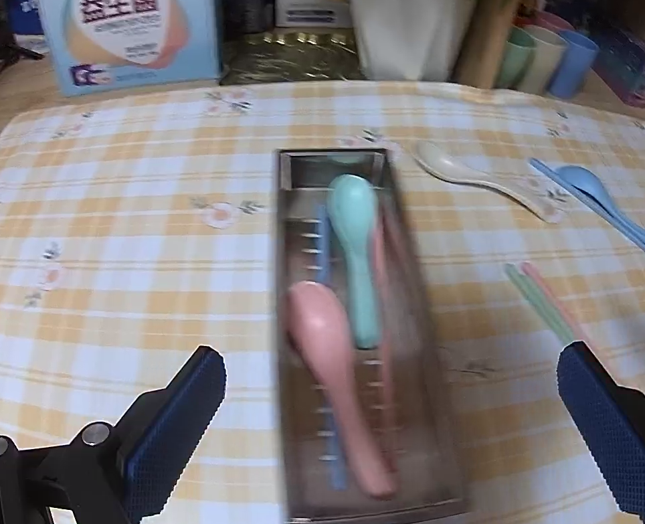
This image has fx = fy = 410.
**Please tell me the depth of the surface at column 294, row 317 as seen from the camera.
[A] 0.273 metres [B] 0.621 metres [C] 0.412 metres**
[A]

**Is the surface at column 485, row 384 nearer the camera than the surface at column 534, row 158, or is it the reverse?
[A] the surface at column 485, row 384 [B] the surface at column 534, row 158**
[A]

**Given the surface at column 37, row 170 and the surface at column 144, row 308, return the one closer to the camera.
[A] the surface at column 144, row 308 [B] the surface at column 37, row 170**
[A]

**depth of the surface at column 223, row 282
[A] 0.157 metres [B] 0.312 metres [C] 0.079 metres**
[B]

